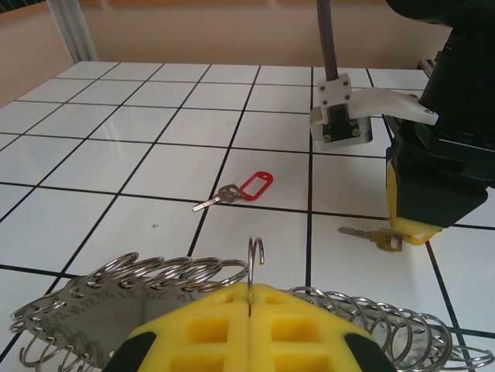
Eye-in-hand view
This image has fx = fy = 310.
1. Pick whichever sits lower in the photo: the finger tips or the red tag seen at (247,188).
the finger tips
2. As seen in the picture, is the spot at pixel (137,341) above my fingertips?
no
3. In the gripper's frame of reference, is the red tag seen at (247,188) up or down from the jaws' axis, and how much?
down 2.8 in
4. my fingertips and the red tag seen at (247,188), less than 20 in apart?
yes
